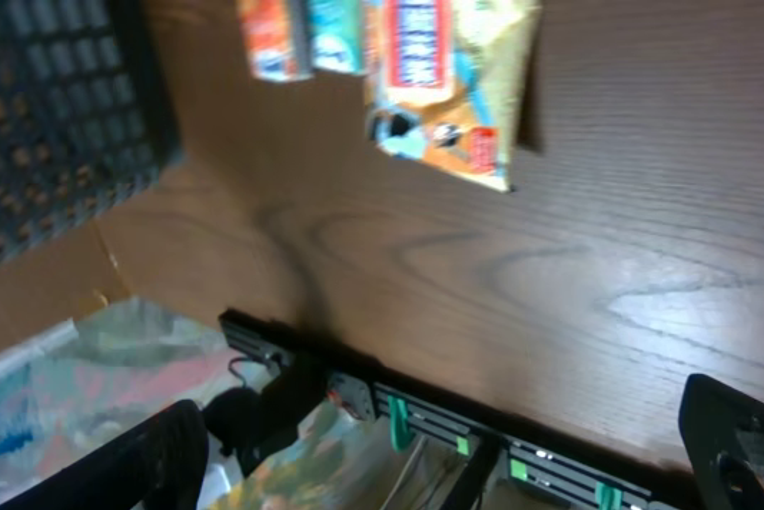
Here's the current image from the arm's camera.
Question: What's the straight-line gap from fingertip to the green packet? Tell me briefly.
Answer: The gap from the gripper tips to the green packet is around 0.310 meters.

